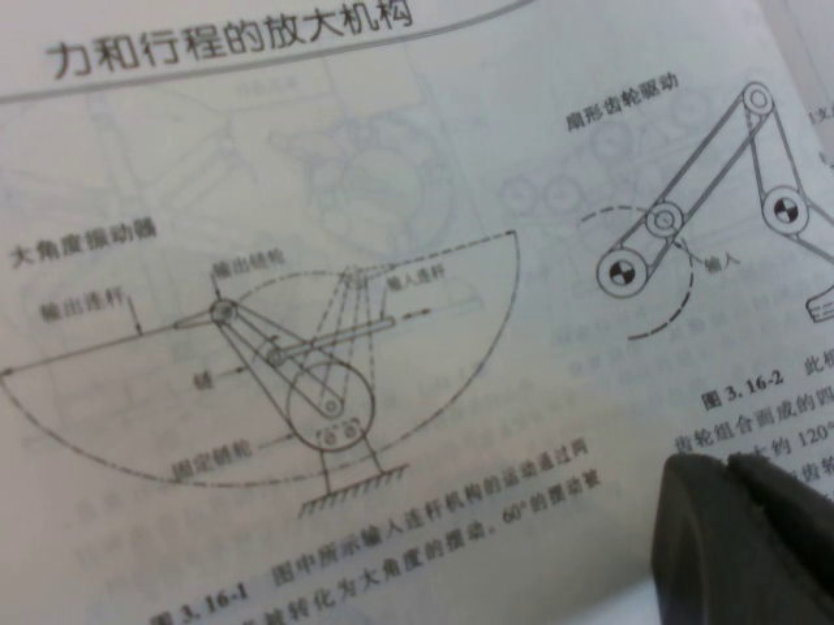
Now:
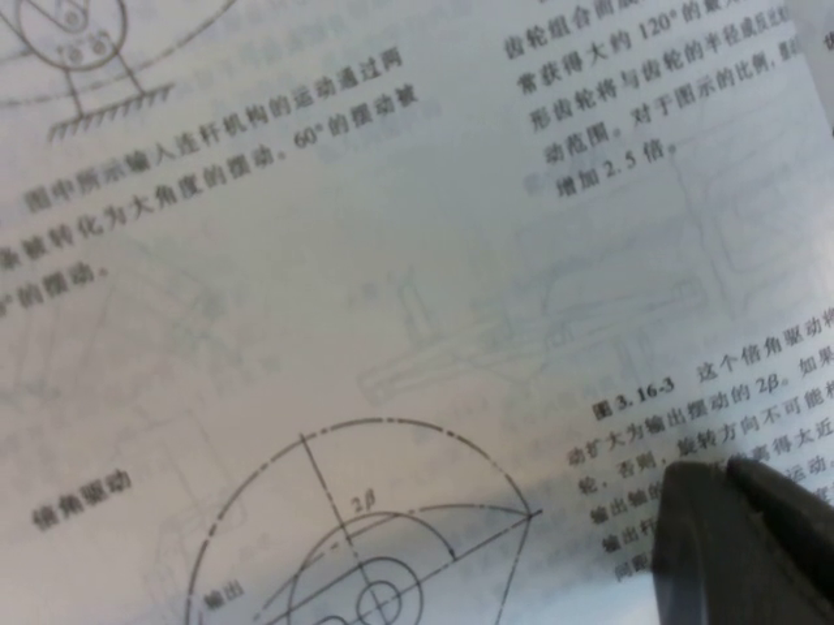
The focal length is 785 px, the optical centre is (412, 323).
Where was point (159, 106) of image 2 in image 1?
[394, 483]
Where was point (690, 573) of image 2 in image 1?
on the gripper
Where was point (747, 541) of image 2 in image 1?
on the gripper
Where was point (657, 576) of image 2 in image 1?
on the gripper
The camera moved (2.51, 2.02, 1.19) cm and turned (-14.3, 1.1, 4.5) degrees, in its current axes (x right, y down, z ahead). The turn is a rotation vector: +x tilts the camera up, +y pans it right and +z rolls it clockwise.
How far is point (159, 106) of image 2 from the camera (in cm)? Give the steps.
Match in image 1: (394, 483)
Lens distortion: small
Without the rotation = (394, 483) rotated by (14.3, -1.1, -4.5) degrees = (384, 287)
Parallax in x = 384 - 159 = 225 px
Pixels from centre = 384 - 412 = -28 px
Depth = (focal length * move right - pixels from centre * move ahead) / parallax = (785 * 2.51 - (-28) * 1.19) / 225 = (1970.35 - (-33.32)) / 225 = 2003.67 / 225 = 8.9 cm
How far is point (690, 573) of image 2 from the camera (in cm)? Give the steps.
Match in image 1: it moves with the camera, so can't triangulate
Estimated depth: about 9.6 cm
